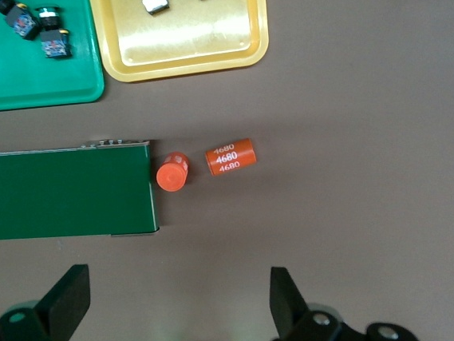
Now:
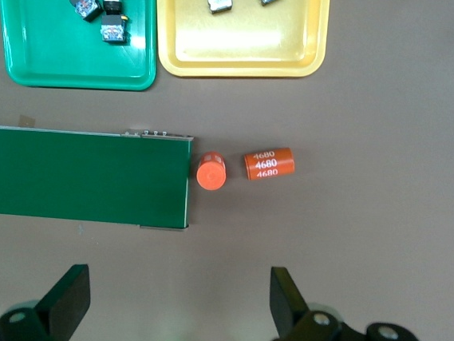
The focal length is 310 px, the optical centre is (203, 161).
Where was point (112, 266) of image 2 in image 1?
[97, 276]
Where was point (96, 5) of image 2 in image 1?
[33, 23]
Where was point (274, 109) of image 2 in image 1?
[228, 101]
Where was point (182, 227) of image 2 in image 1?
[152, 230]
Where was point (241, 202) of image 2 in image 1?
[211, 198]
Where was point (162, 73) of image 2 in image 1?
[111, 81]
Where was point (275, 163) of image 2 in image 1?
[236, 155]
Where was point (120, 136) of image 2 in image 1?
[76, 150]
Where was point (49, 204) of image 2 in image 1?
[19, 225]
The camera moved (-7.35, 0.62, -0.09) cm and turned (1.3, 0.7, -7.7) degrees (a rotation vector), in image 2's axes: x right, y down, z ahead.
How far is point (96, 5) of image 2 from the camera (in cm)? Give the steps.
In image 1: (33, 23)
Lens distortion: small
With the camera's turn undone = (33, 23) rotated by (-1.3, -0.7, 7.7) degrees = (49, 9)
Parallax in x = 49 - 96 = -47 px
Pixels from centre = 49 - 203 = -154 px
Depth = (focal length × move right - pixels from centre × move ahead) / parallax = (310 × (-7.35) - (-154) × (-0.09)) / (-47) = (-2278.5 - 13.86) / (-47) = -2292.36 / (-47) = 48.8 cm
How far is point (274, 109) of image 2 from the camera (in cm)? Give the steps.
In image 1: (228, 101)
Lens distortion: small
With the camera's turn undone = (228, 101) rotated by (-1.3, -0.7, 7.7) degrees = (231, 112)
Parallax in x = 231 - 274 = -43 px
Pixels from centre = 231 - 203 = 28 px
Depth = (focal length × move right - pixels from centre × move ahead) / parallax = (310 × (-7.35) - 28 × (-0.09)) / (-43) = (-2278.5 - (-2.52)) / (-43) = -2275.98 / (-43) = 52.9 cm
